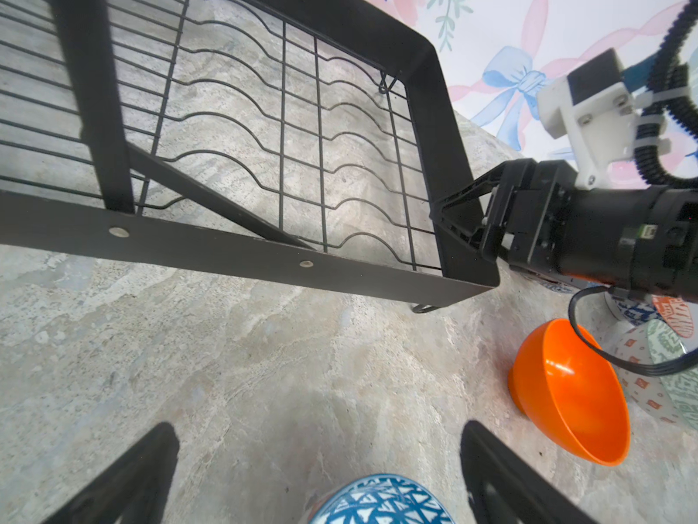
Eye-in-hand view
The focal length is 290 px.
Relative to the blue geometric bowl at x=378, y=503, pixel x=460, y=478 is further back by 9.1 centimeters.
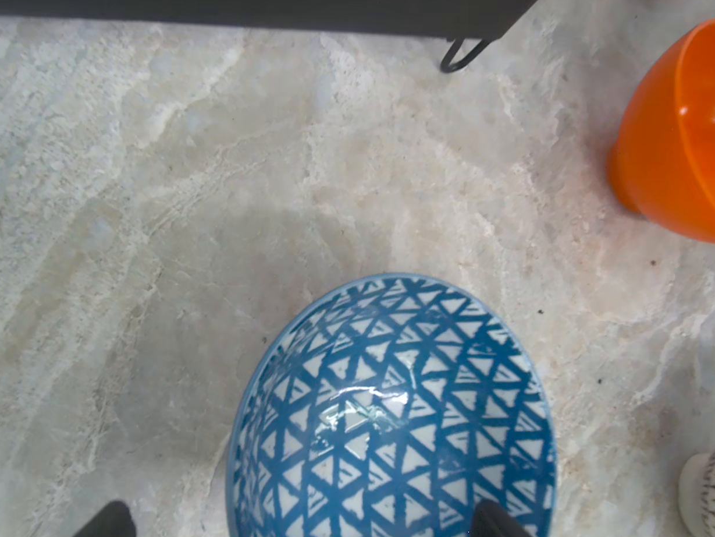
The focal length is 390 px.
Relative to the blue bowl at x=387, y=422, pixel x=357, y=44 is further back by 4.4 centimeters.
